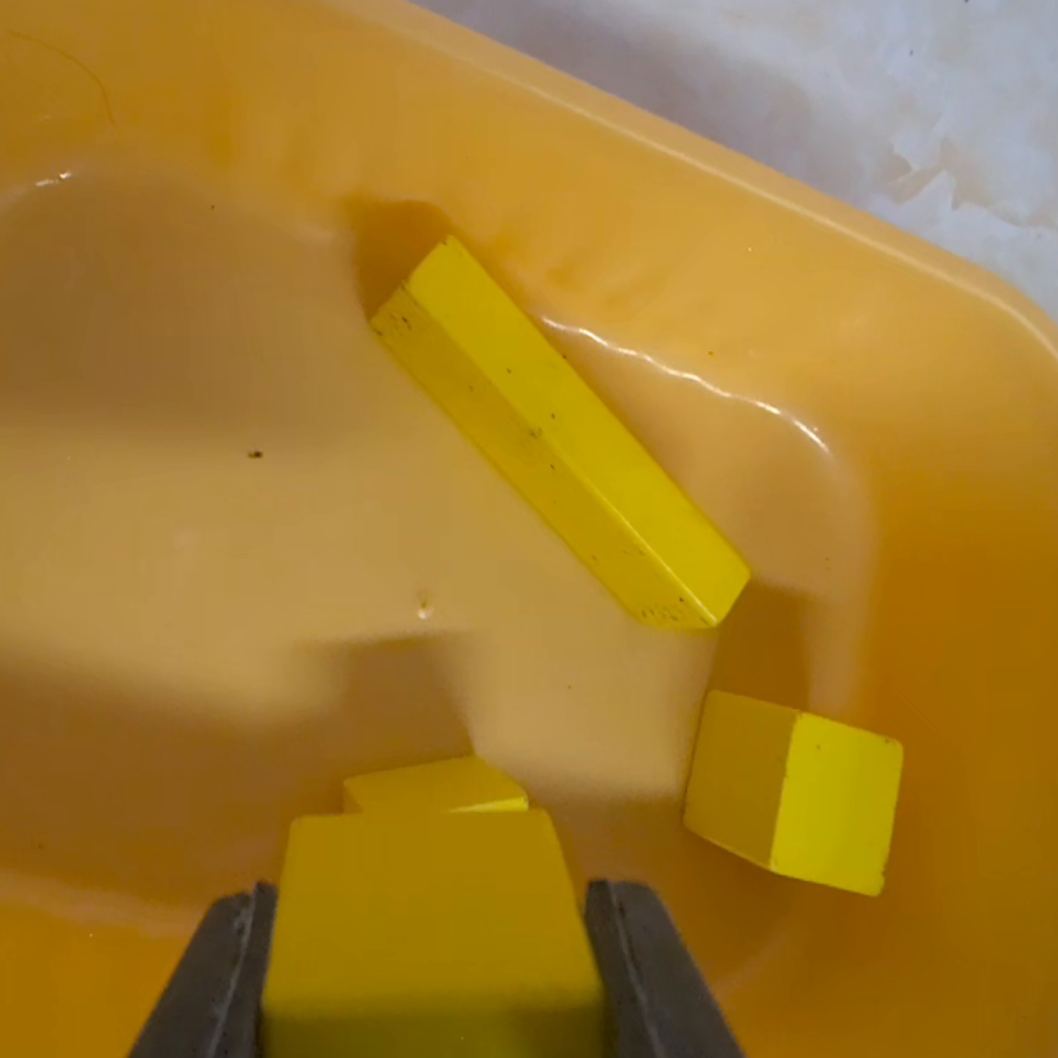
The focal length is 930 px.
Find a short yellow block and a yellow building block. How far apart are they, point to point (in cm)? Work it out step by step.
Short yellow block: at (792, 781), depth ~ 18.8 cm
Yellow building block: at (457, 333), depth ~ 17.9 cm
Gap across the image ~ 10.8 cm
Depth gap = 18.8 - 17.9 = 0.9 cm
Total distance = sqrt(gap across the image**2 + depth gap**2) = sqrt(10.8**2 + 0.9**2) = 10.8 cm
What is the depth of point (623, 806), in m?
0.209
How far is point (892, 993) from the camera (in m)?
0.190
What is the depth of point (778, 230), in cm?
17.4
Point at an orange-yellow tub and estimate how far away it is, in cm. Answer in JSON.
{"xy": [39, 554], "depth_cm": 17.7}
